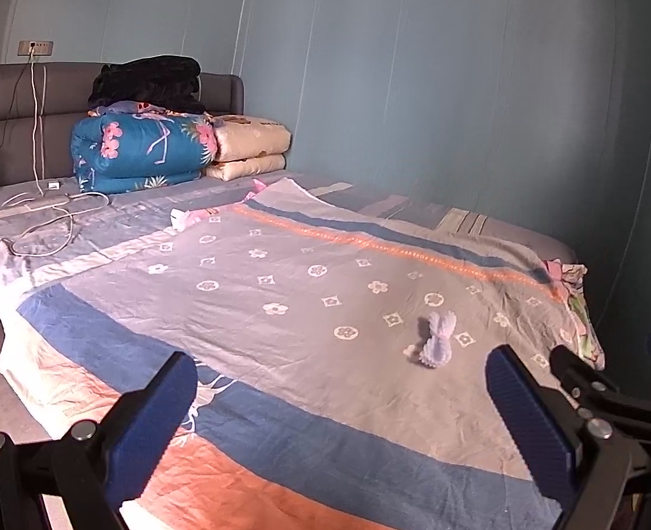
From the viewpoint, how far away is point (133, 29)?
5.261 feet

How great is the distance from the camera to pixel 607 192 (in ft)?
4.442

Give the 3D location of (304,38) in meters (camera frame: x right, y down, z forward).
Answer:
(-0.150, -1.462, 2.013)

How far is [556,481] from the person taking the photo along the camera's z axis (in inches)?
2.53

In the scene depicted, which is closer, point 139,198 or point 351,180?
point 139,198

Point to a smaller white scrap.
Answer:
(180, 216)

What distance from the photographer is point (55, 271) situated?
2.265 feet

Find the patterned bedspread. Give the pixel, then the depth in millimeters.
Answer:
(282,382), 511 millimeters

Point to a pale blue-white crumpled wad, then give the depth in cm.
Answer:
[435, 341], 60.4 cm

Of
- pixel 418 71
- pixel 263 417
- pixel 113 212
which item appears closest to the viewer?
pixel 263 417

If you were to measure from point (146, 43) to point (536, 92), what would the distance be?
223.5cm

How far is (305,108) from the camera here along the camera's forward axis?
215.4 cm

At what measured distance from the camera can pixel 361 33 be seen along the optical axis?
1.818 m

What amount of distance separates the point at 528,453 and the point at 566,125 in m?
1.864

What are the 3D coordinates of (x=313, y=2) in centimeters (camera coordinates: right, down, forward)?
(-9.8, -170.1, 190.4)

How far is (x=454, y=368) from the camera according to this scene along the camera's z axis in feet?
1.888

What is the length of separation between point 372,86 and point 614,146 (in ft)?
4.489

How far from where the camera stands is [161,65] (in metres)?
1.373

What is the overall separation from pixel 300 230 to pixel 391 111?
118.3 cm

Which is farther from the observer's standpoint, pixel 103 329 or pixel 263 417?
pixel 103 329
